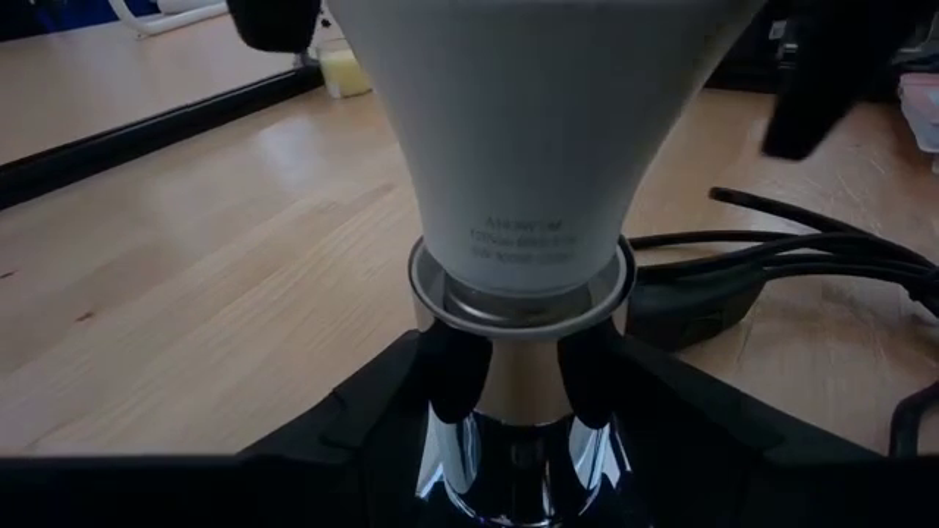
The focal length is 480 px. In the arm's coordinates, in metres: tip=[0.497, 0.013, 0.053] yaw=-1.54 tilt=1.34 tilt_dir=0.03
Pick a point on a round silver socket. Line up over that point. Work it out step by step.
Round silver socket: at (523, 326)
Going straight down, the gripper lands at: (509, 479)
Gap right in the picture ≈ -0.001 m
Gap up in the picture ≈ -0.022 m, after correcting for the viewing angle (in raw pixels, the point is above the landing spot)
Picture right, in the arm's axes = (cos(yaw), sin(yaw)) = (cos(-1.54), sin(-1.54)) = (0.031, -1.000)
Picture up, in the arm's axes = (-sin(yaw), cos(yaw)) = (1.000, 0.031)
Move = gap right * picture right + gap up * picture up = -0.001 * (0.031, -1.000) + (-0.022) * (1.000, 0.031) = (-0.022, 0.000) m
Goal = tip + move = (0.497, 0.013) + (-0.022, 0.000) = (0.475, 0.013) m
Distance to move = sqrt((-0.022)^2 + 0.000^2) = 0.022 m
Lined up before moving (within 0.02 m)? 0.022 >= 0.02, so no
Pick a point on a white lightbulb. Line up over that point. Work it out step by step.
White lightbulb: at (512, 132)
Going straight down, the gripper lands at: (509, 479)
Gap right in the picture ≈ -0.005 m
Gap up in the picture ≈ -0.029 m, after correcting for the viewing angle (in raw pixels, the point is above the landing spot)
Picture right, in the arm's axes = (cos(yaw), sin(yaw)) = (cos(-1.54), sin(-1.54)) = (0.031, -1.000)
Picture up, in the arm's axes = (-sin(yaw), cos(yaw)) = (1.000, 0.031)
Move = gap right * picture right + gap up * picture up = -0.005 * (0.031, -1.000) + (-0.029) * (1.000, 0.031) = (-0.029, 0.004) m
Goal = tip + move = (0.497, 0.013) + (-0.029, 0.004) = (0.468, 0.017) m
Distance to move = sqrt((-0.029)^2 + 0.004^2) = 0.029 m
Lined up before moving (within 0.02 m)? 0.029 >= 0.02, so no
